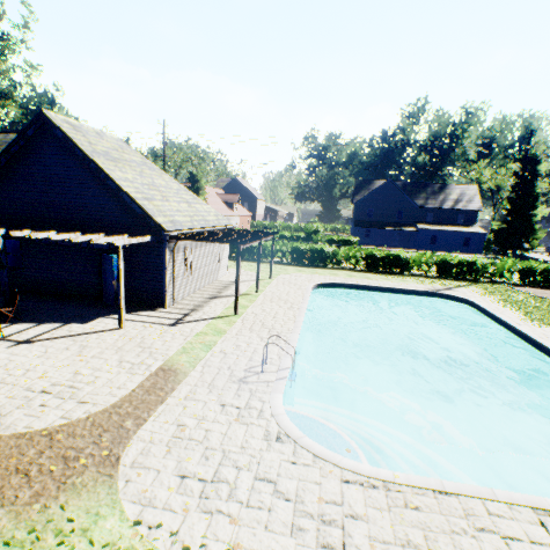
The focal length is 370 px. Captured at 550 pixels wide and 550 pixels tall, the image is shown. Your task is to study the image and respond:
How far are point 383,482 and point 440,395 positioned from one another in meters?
10.3

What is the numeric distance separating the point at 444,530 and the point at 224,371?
6493 millimetres

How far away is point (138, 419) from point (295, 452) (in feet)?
11.2

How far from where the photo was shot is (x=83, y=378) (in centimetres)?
926

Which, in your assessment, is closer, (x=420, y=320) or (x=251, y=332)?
(x=251, y=332)

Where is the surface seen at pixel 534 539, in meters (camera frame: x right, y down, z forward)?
(3.91, 3.99, 5.40)

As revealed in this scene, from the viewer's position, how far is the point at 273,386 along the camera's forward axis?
9.59 metres

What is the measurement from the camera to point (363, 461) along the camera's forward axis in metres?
7.02

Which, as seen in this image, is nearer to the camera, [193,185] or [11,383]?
[11,383]

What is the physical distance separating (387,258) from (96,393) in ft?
92.6

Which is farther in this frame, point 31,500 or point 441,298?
point 441,298

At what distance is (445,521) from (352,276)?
970 inches

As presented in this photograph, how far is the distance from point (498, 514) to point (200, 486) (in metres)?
4.87

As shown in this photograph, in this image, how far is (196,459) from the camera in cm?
652

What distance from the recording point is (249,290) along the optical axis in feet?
70.6

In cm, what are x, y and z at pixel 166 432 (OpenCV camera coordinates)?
(-223, 323, 724)

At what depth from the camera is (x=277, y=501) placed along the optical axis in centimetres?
567

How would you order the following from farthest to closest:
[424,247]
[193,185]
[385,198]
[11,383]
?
[385,198], [424,247], [193,185], [11,383]

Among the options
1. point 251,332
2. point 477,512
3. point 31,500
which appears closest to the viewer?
point 31,500

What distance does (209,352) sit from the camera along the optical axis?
38.2 ft

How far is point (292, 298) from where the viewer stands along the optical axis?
2024cm

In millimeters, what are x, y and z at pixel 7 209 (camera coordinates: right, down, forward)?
(-12135, -2935, 16669)

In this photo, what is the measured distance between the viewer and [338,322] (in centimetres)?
2642
